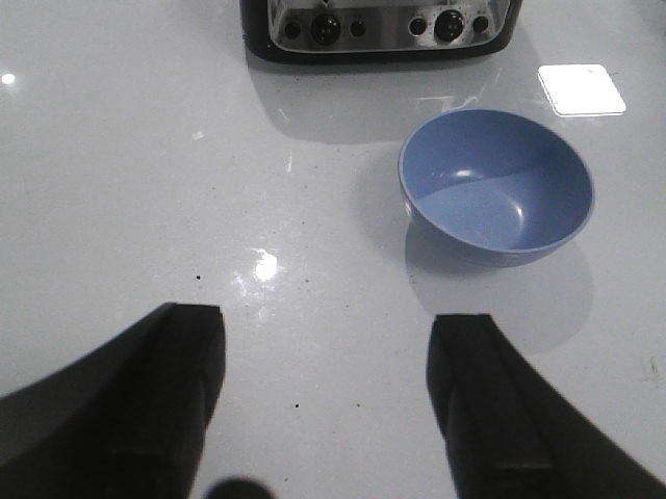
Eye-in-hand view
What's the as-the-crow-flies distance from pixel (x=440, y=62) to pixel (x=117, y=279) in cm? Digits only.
36.8
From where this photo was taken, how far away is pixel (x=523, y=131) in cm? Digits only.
39.8
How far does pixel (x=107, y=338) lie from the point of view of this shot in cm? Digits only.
33.8
